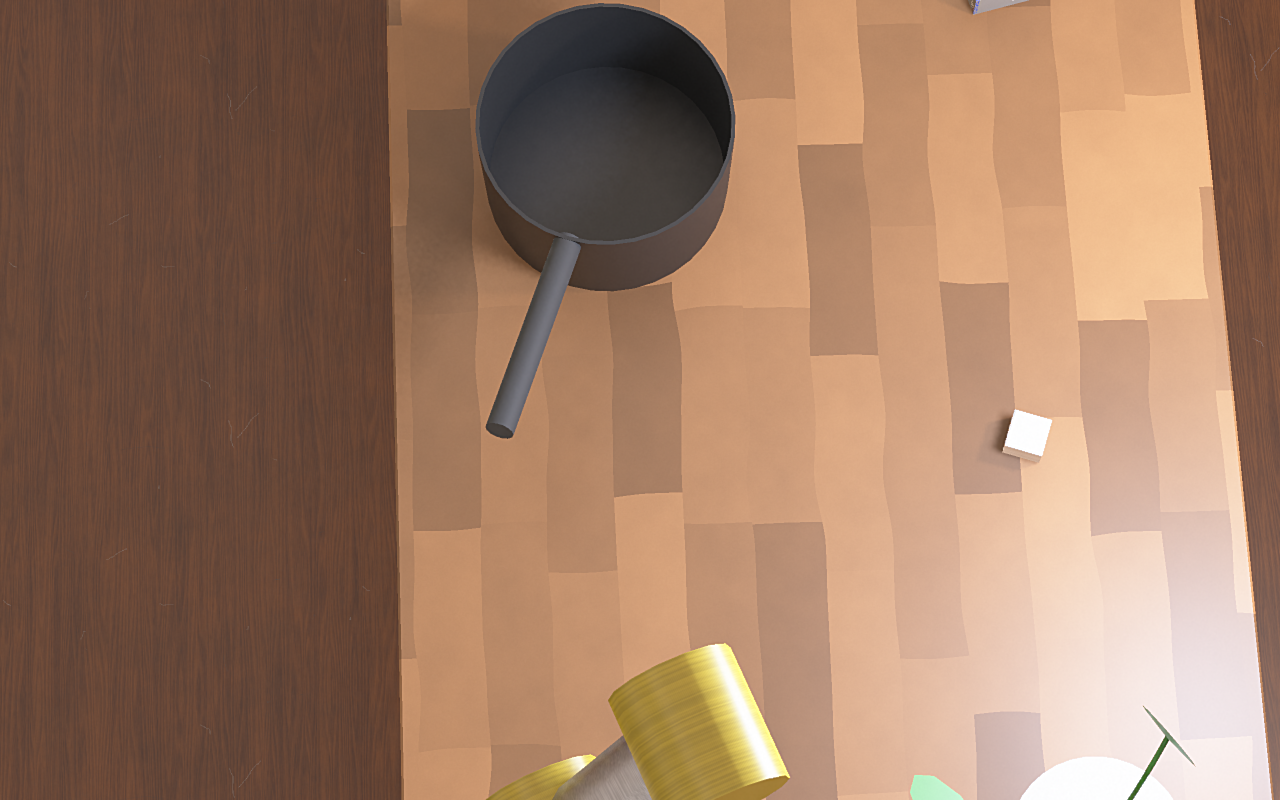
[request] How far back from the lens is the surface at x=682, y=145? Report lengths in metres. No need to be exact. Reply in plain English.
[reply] It's roughly 2.6 m from the lens.
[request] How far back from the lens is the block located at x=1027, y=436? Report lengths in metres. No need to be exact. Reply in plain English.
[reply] It's roughly 2.5 m from the lens.
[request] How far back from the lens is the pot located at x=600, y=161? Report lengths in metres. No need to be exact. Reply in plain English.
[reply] It's roughly 2.6 m from the lens.
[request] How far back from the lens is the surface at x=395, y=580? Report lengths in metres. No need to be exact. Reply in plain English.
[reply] It's roughly 3.5 m from the lens.
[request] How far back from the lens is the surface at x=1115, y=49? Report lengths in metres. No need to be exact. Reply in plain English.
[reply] It's roughly 2.7 m from the lens.
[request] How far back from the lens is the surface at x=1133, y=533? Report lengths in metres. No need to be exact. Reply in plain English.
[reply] It's roughly 2.5 m from the lens.
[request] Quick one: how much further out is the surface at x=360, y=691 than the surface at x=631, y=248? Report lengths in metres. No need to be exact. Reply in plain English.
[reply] The surface at x=360, y=691 sits 0.9 m further back.
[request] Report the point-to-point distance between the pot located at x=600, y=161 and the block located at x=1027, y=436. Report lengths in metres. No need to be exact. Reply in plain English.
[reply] About 0.4 m, straight-line.
